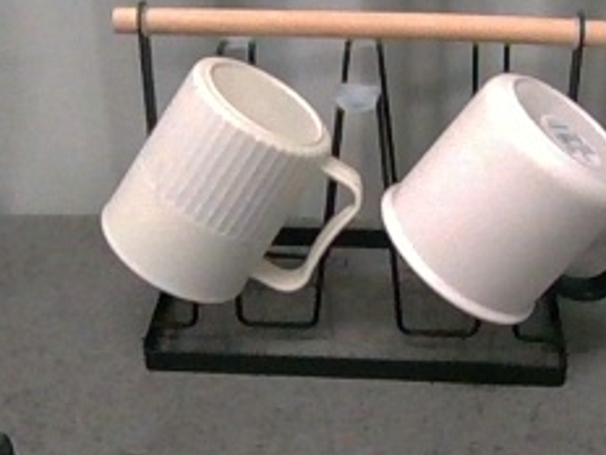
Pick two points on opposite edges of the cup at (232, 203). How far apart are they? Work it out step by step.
True span ~ 11.6 cm
Edge pixels: (174, 295), (301, 97)
Span in pixels = sqrt((301 - 174)**2 + (295 - 97)**2) = 235 px
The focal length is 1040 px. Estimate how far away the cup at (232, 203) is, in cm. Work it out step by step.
Distance from the camera = focal length * true span / span in pixels = 1040 * 11.6 / 235 = 51.3 cm
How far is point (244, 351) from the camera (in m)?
0.56
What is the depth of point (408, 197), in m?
0.50
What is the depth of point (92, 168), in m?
0.69
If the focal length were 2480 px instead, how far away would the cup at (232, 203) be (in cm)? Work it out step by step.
Distance from the camera = focal length * true span / span in pixels = 2480 * 11.6 / 235 = 122.4 cm
